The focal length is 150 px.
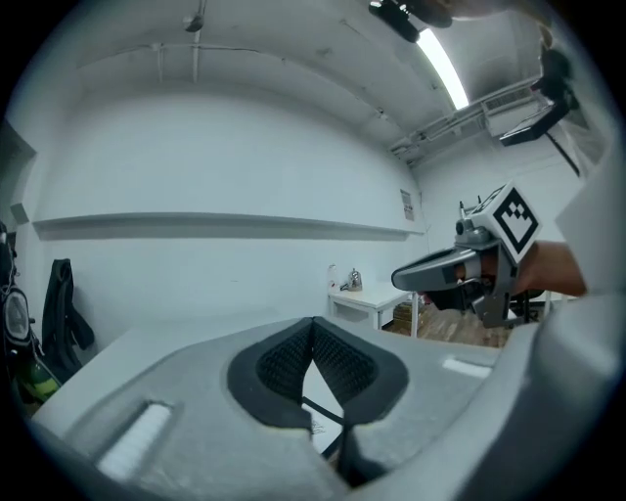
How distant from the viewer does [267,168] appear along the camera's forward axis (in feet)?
3.635

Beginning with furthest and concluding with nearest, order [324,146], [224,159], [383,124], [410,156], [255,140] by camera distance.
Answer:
1. [410,156]
2. [383,124]
3. [324,146]
4. [255,140]
5. [224,159]

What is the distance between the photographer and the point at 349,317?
1.524 m

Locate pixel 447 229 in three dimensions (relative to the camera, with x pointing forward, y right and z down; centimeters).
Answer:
(217.7, 251.0, -32.9)

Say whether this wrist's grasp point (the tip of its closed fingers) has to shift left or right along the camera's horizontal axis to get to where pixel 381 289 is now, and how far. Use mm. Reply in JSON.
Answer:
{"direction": "right", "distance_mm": 694}

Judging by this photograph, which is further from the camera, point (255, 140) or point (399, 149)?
point (399, 149)

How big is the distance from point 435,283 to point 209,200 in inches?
46.56

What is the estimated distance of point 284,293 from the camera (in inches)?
47.58

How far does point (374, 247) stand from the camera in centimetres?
185.3

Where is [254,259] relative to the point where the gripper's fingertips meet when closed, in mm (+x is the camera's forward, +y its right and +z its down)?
(1018, -470, 48)

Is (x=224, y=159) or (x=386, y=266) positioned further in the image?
(x=386, y=266)

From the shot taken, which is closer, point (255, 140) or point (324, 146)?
point (255, 140)

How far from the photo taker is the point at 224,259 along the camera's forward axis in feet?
3.326

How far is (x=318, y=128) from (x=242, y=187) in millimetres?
1206

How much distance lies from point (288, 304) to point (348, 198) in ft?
4.031

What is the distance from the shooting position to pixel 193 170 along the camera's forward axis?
0.819 metres

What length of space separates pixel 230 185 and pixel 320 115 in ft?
4.955

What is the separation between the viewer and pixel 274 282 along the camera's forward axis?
1181mm

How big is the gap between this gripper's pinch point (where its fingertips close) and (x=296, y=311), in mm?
1256

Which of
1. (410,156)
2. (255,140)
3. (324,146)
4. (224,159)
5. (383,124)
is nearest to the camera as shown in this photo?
(224,159)

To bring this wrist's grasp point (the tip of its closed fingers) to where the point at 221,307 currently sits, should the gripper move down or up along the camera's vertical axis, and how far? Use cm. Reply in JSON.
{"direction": "down", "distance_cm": 40.1}

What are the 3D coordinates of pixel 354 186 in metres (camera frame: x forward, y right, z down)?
(1.598, 0.482, -0.703)

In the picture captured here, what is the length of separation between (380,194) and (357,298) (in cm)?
147.6

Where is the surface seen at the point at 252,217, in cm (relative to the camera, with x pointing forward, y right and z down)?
(107.1, -45.9, -22.5)

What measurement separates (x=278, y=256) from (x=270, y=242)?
0.460 ft

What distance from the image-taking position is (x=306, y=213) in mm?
1240

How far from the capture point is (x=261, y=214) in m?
1.046
